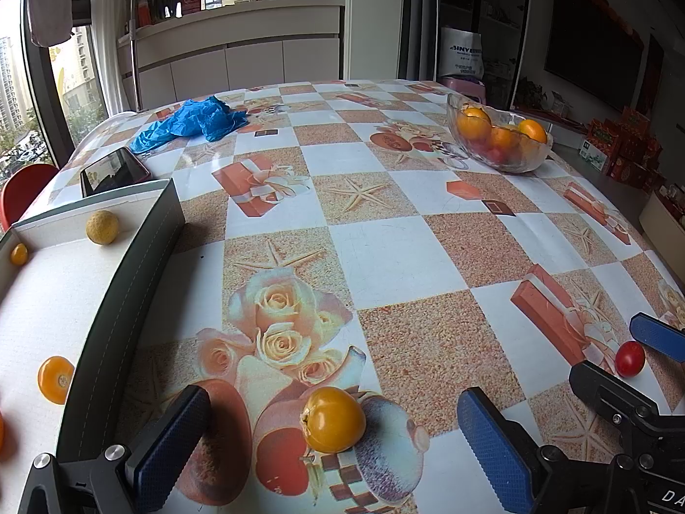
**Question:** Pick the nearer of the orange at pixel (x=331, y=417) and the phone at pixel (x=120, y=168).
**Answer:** the orange

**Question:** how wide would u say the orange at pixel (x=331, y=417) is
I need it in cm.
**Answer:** around 2.1cm

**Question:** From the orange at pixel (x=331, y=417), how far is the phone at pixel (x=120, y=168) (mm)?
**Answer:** around 333mm

